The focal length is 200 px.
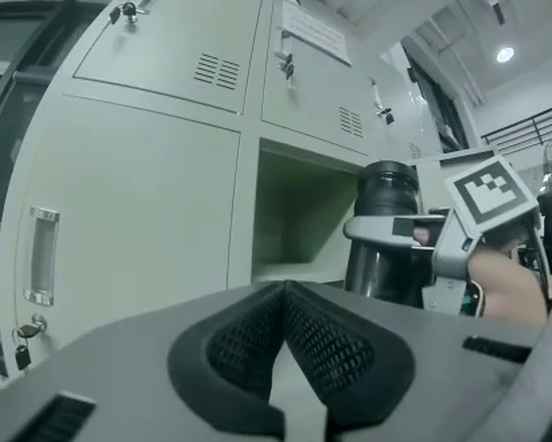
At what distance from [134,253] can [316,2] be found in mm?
1965

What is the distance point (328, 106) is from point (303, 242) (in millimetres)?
410

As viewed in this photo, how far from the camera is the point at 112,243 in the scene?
0.201 m

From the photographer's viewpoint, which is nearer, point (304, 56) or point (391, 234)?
point (391, 234)

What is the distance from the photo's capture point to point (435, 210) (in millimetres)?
165

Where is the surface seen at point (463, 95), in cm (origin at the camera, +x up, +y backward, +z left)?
(314.9, -351.1, -510.7)

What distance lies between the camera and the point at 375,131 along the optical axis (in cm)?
43.4

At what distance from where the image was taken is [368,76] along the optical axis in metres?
0.468

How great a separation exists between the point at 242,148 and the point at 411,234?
24.0 cm

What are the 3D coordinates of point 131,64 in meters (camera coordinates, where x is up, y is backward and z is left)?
(0.220, -0.207, 0.221)

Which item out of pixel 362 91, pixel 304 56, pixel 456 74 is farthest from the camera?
pixel 456 74

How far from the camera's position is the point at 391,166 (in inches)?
9.15

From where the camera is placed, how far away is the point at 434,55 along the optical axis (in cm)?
278.6

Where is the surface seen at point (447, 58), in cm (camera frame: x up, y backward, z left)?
(358.1, -280.0, -402.0)

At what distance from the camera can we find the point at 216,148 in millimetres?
262

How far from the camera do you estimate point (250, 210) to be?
10.91 inches

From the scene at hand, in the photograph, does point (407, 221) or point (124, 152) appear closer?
point (407, 221)

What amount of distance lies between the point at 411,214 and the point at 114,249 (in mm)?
354

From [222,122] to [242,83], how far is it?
0.290ft

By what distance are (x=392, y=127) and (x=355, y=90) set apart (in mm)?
160

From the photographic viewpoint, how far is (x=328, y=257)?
53.6 centimetres

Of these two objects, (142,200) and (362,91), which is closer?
(142,200)

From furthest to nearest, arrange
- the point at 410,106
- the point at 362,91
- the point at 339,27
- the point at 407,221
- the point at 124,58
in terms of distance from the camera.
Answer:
1. the point at 339,27
2. the point at 410,106
3. the point at 362,91
4. the point at 124,58
5. the point at 407,221
